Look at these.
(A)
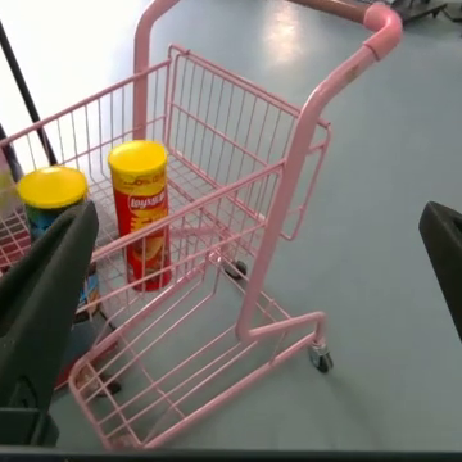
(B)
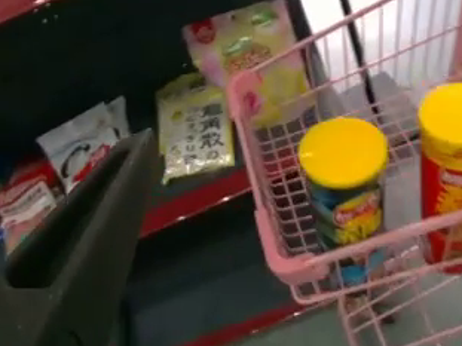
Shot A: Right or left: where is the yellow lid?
left
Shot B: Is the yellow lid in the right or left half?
right
